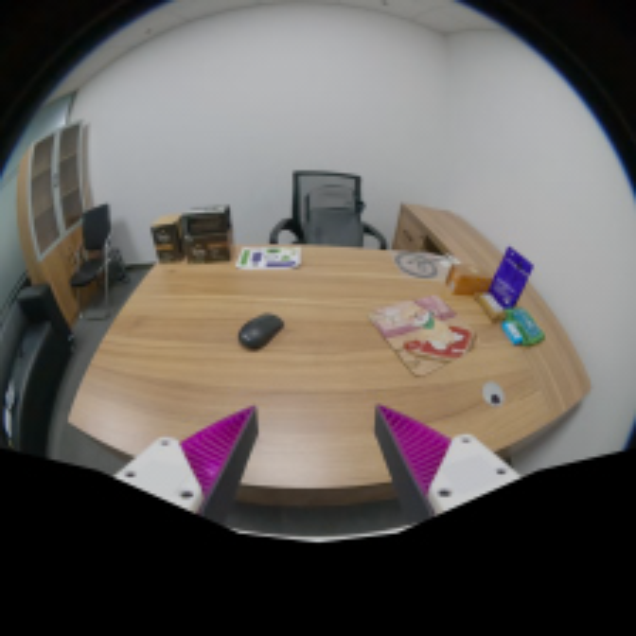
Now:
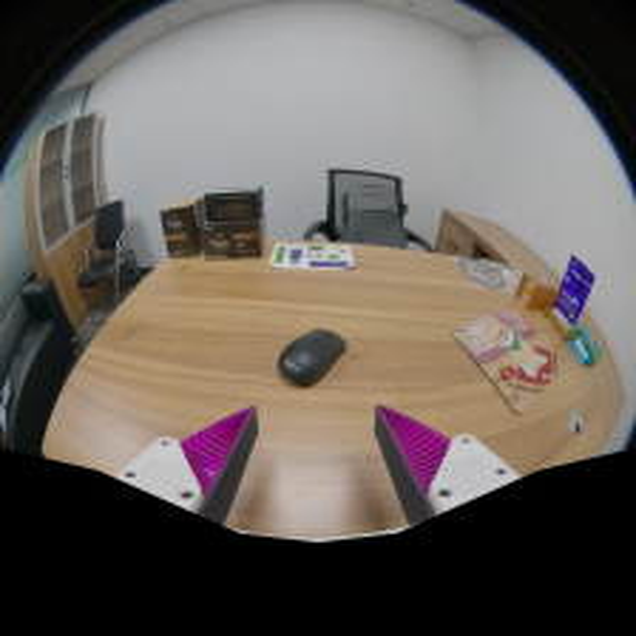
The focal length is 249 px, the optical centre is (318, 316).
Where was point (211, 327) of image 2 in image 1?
[195, 316]
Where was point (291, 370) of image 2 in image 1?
[245, 340]
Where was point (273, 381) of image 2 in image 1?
[235, 348]
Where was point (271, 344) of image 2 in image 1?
[234, 325]
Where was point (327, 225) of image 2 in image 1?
[293, 222]
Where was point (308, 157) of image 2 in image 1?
[277, 158]
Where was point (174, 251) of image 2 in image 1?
[163, 258]
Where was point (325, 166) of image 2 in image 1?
[291, 168]
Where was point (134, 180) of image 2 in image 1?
[119, 183]
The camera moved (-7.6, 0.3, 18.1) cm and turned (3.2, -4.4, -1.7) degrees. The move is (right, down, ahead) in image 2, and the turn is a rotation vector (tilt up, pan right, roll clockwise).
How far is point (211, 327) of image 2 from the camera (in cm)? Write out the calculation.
In image 1: (195, 316)
Lens distortion: too large to triangulate
Depth by eye ≈ 38.6 cm
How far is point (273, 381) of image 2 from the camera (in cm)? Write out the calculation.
In image 1: (235, 348)
Lens distortion: small
Without the rotation = (235, 348) rotated by (-3.2, 4.4, 1.7) degrees = (254, 359)
Shift in y = 359 - 381 = -22 px
Pixels from centre = 359 - 316 = 43 px
Depth = (focal length * move down - pixels from centre * move ahead) / shift = (249 * 0.3 - 43 * 18.1) / (-22) = (74.7 - 778.3) / (-22) = -703.6 / (-22) = 32.0 cm
